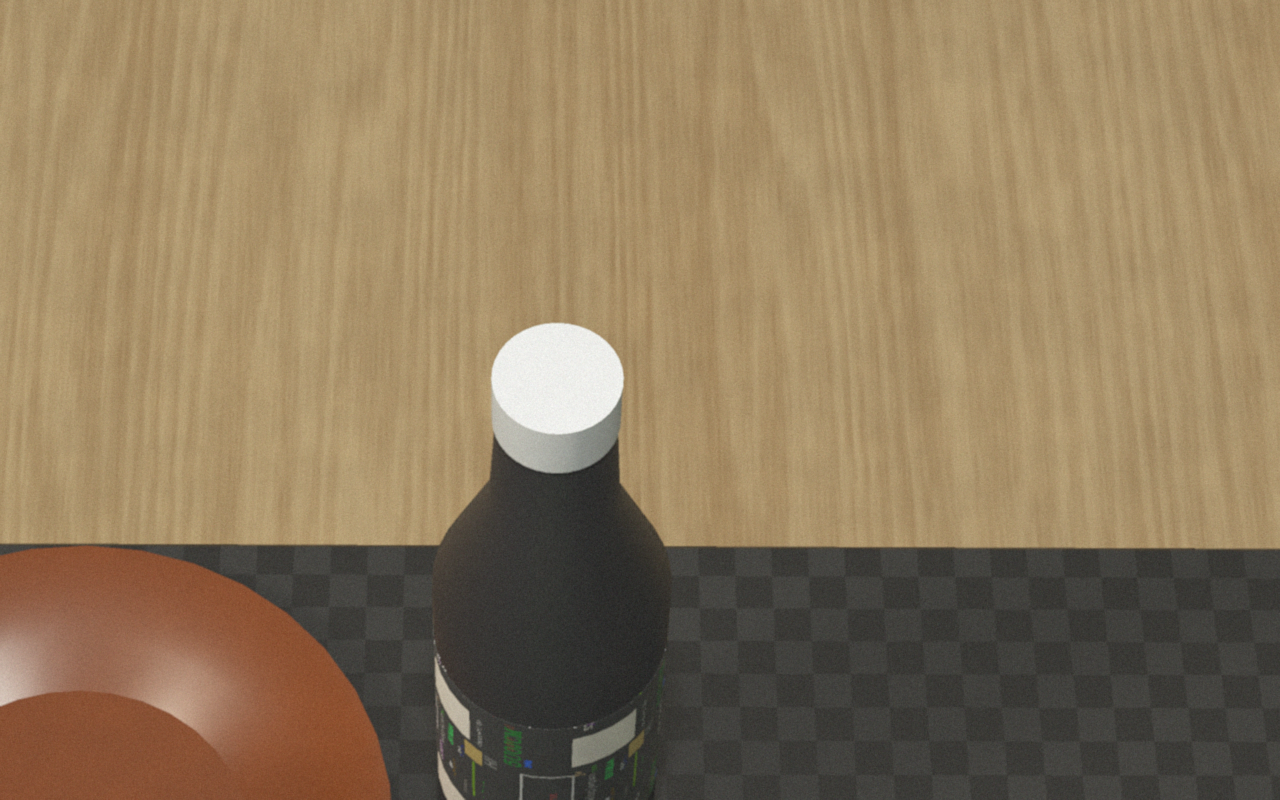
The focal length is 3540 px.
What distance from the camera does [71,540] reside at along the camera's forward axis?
2.063m

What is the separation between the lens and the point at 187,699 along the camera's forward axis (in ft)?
3.310

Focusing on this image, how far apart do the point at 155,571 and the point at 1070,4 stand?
138.7cm

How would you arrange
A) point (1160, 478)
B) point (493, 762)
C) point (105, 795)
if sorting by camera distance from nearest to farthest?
point (493, 762) < point (105, 795) < point (1160, 478)

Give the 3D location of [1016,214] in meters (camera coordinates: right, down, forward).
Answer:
(0.236, -0.116, 2.212)

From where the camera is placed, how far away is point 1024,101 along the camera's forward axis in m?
2.260

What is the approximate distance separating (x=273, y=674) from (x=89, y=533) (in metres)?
1.082

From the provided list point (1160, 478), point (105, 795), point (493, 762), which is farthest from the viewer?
point (1160, 478)

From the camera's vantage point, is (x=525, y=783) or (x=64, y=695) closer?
(x=525, y=783)

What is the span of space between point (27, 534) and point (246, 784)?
1.095m

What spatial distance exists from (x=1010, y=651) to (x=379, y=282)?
1174 millimetres

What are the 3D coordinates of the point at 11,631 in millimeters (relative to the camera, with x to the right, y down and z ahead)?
(-180, 66, 1013)

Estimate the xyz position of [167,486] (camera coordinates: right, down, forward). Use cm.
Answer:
(-27.9, 5.1, 208.4)

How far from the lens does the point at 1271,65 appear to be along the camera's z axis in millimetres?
2282

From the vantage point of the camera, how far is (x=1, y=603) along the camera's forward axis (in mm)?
1014

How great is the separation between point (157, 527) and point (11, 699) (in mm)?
1065

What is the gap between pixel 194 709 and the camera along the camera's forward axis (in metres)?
1.008

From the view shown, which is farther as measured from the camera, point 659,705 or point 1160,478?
point 1160,478

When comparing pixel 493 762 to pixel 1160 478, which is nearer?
pixel 493 762

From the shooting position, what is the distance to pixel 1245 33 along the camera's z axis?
229.6cm

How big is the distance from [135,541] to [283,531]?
0.283 feet

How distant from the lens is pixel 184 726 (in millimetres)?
1007

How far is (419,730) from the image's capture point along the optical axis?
1013mm
